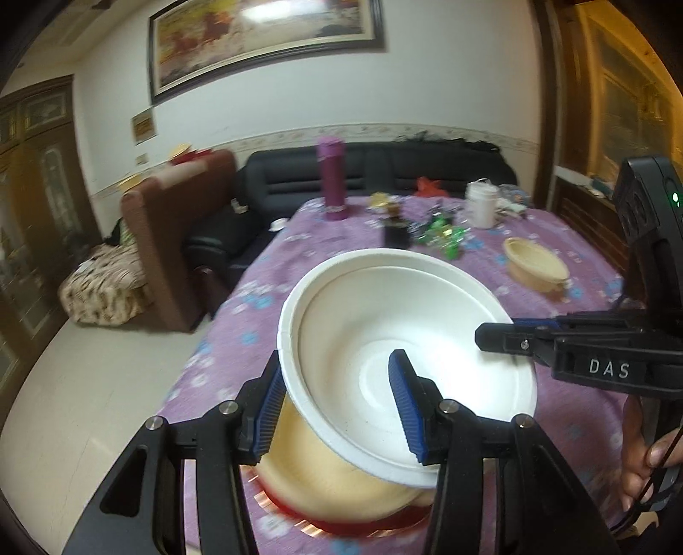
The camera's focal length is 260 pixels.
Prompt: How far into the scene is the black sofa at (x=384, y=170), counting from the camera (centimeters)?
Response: 145.0 cm

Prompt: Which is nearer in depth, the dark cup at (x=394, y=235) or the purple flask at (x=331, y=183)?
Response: The dark cup

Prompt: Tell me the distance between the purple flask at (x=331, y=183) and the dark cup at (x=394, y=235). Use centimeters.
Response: 23.2 cm

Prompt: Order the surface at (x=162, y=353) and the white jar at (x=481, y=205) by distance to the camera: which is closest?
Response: The white jar at (x=481, y=205)

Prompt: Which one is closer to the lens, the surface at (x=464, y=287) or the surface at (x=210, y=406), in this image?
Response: The surface at (x=464, y=287)

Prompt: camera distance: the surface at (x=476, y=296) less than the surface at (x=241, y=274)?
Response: Yep

